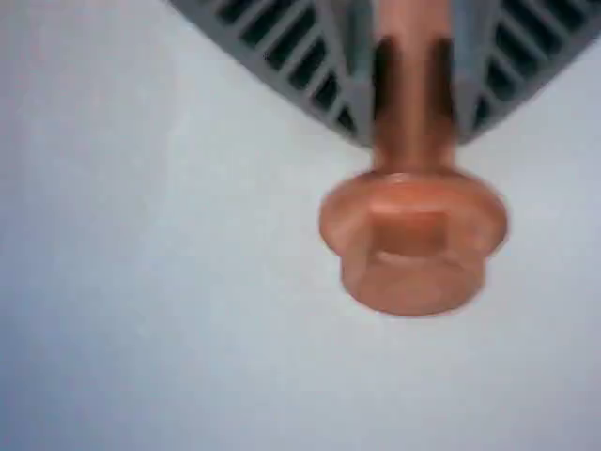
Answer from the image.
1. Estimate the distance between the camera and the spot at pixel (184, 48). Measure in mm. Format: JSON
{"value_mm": 139}
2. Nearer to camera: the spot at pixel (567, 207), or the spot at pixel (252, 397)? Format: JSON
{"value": "spot at pixel (567, 207)"}
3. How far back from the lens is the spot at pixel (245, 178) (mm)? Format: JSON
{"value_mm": 147}
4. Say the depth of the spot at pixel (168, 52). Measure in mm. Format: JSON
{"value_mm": 141}
